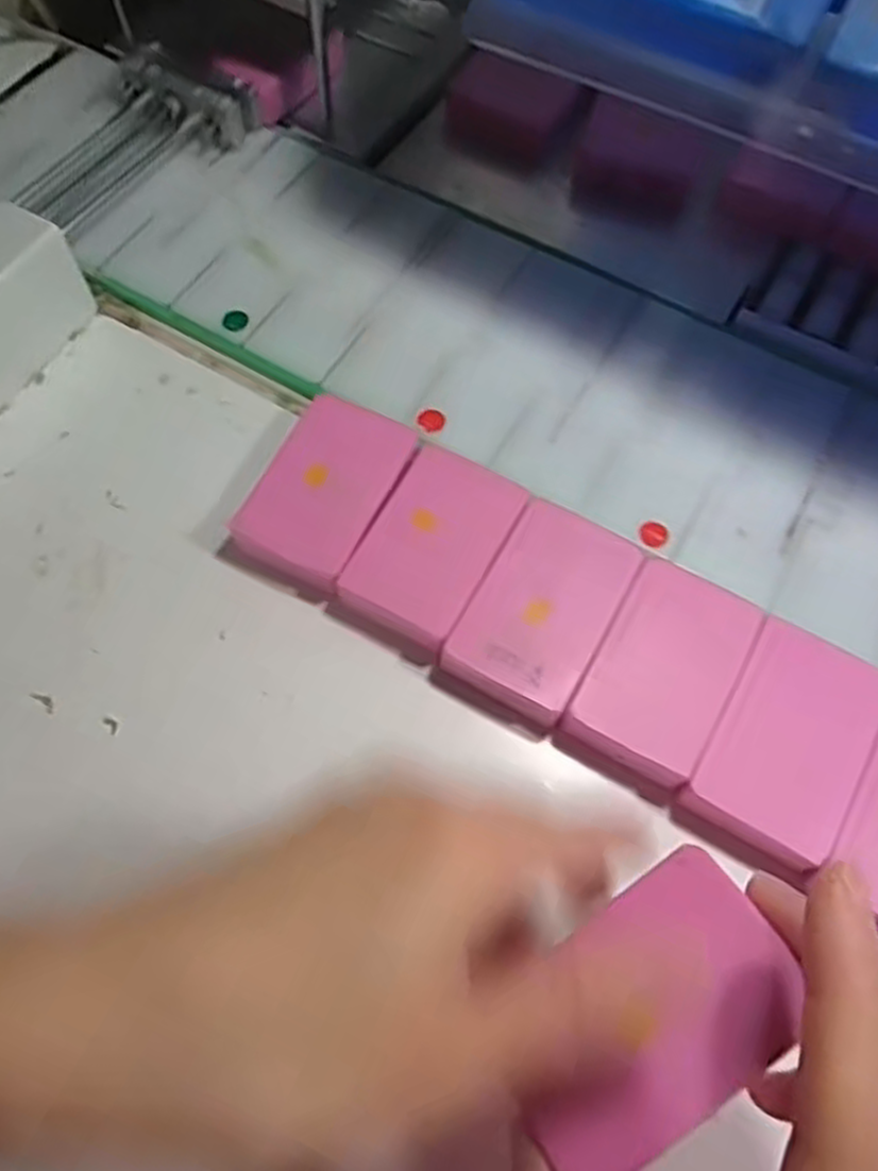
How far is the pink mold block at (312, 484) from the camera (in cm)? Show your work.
Edge pixels: (370, 411), (274, 572)
Actual span: about 6.9 cm
Span in the image = sqrt((370 - 274)^2 + (572 - 411)^2) = 187 px
Focal length: about 820 px
Depth = focal length * actual span / span in the image = 820 * 6.9 / 187 = 30.3 cm
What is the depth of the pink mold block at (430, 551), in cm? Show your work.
Edge pixels: (475, 463), (376, 628)
Actual span: about 6.9 cm
Span in the image = sqrt((475 - 376)^2 + (628 - 463)^2) = 192 px
Depth = focal length * actual span / span in the image = 820 * 6.9 / 192 = 29.5 cm
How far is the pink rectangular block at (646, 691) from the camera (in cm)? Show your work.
Edge pixels: (717, 586), (619, 773)
Actual span: about 7.1 cm
Span in the image = sqrt((717 - 619)^2 + (773 - 586)^2) = 211 px
Depth = focal length * actual span / span in the image = 820 * 7.1 / 211 = 27.6 cm
